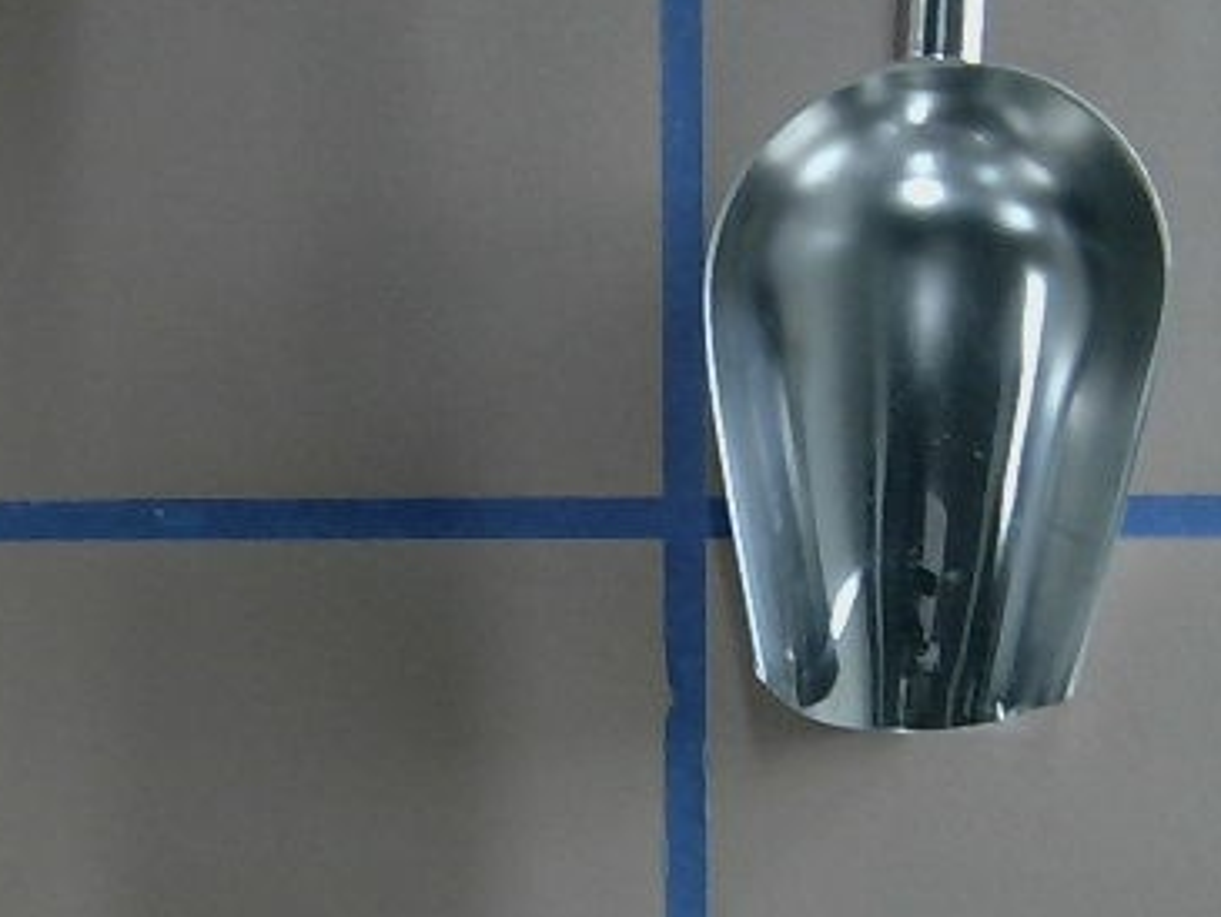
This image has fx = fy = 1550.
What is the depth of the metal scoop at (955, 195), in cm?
32.0
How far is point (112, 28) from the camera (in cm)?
38.4
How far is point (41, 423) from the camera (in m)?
0.38
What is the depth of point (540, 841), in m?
0.36
